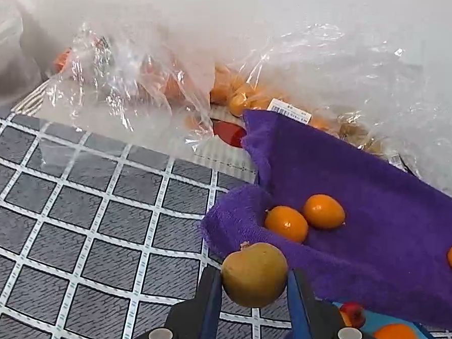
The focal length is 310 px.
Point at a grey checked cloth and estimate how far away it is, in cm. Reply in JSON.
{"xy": [31, 251], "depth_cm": 17.0}
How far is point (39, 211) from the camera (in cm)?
19.3
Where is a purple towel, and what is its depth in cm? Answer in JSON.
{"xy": [370, 231], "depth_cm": 31.6}
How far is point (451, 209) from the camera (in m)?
0.395
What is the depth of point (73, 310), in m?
0.157
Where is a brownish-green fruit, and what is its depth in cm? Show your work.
Position in the image: (254, 275)
Edges: (249, 245), (262, 307)
Apparent size = √((262 − 249)² + (307 − 245)²) = 63 px
Physical size ≈ 2.7 cm
Depth = focal length × physical size / apparent size = 310 × 2.7 / 63 = 13.3 cm
